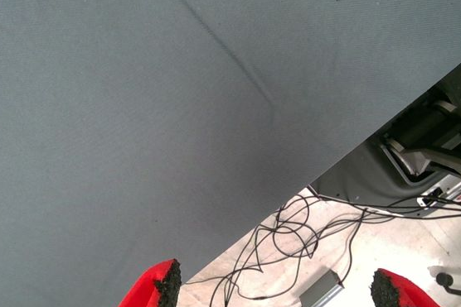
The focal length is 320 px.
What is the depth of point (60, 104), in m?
0.208
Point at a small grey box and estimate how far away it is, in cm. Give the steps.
Pixel: (322, 290)
Edges: (313, 284), (328, 301)
Span in pixels = sqrt((328 - 313)^2 + (301 - 284)^2) = 23 px
Actual span ≈ 9.6 cm
Depth = focal length * actual span / span in pixels = 320 * 9.6 / 23 = 133.6 cm
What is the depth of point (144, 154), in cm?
22.9
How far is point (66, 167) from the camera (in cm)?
22.8
